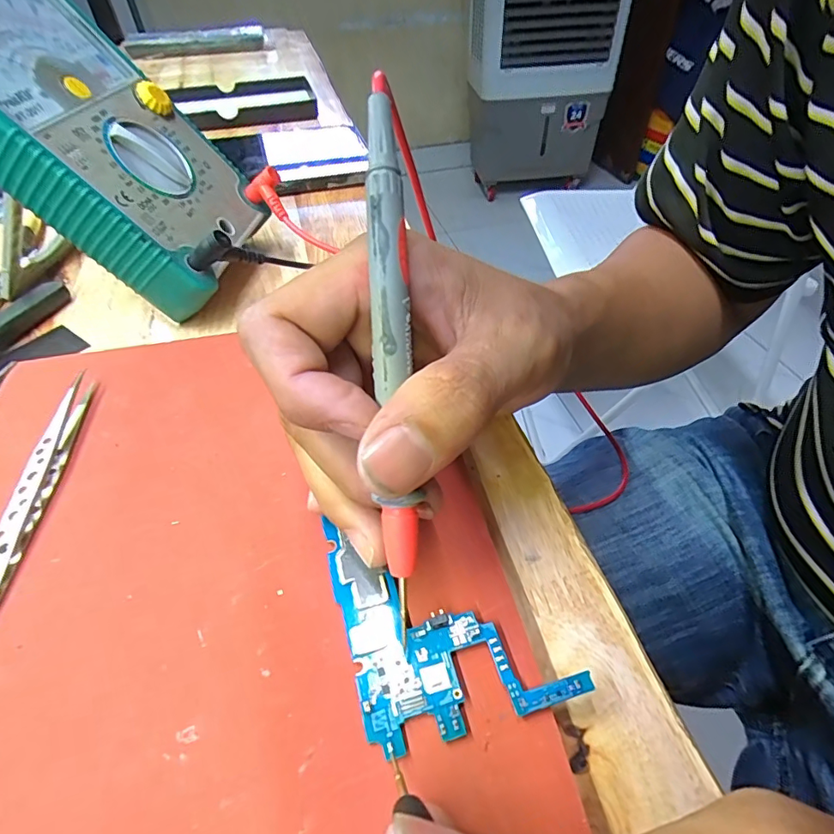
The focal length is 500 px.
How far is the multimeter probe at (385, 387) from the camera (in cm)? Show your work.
Opposite edges: (403, 130), (403, 644)
Real size ≈ 13.7 cm
Size in the image = 644 - 130 = 514 px
Depth = focal length × real size / size in the image = 500 × 13.7 / 514 = 13.3 cm
